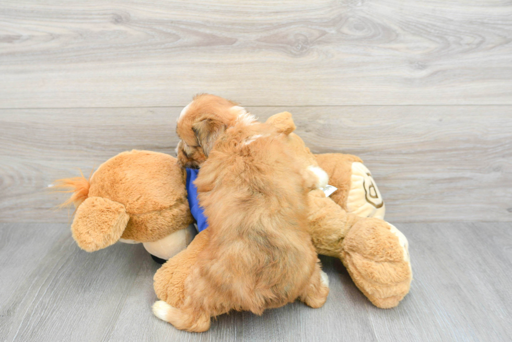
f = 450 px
**Question:** Looking at the picture, what's the actual width of the plush stuffed animal at (169,219)? A rough figure will do.
**Answer:** Somewhere near 258 mm.

**Question:** Determine the length of the plush stuffed animal at (169,219). A rough figure will do.
**Answer:** I'd say 437 mm.

**Question:** Tell me how far into the scene the puppy at (245,218) sits, measured from the camera. A rough figure will do.
**Answer:** Maybe 465 mm.

